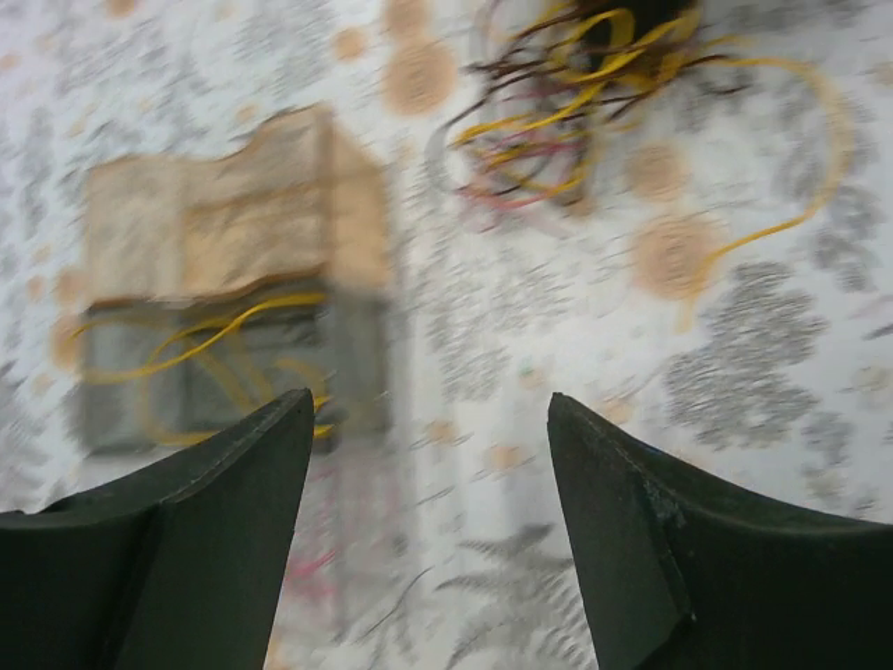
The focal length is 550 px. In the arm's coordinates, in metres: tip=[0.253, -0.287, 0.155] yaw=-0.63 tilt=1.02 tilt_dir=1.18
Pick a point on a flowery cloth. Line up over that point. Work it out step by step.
Flowery cloth: at (770, 397)
Where the gripper would land: (531, 401)
Error right in the image ~ 0.105 m
Error up in the image ~ 0.002 m
Image right, in the arm's axes = (cos(yaw), sin(yaw)) = (cos(-0.63), sin(-0.63)) = (0.808, -0.589)
Image up, in the arm's axes = (-sin(yaw), cos(yaw)) = (0.589, 0.808)
Move = error right * image right + error up * image up = 0.105 * (0.808, -0.589) + 0.002 * (0.589, 0.808) = (0.086, -0.060) m
New position = tip + move = (0.253, -0.287) + (0.086, -0.060) = (0.339, -0.347) m
Length of the move = sqrt(0.086**2 + (-0.060)**2) = 0.105 m
Lined up to begin with (within 0.02 m)? 0.105 >= 0.02, so no
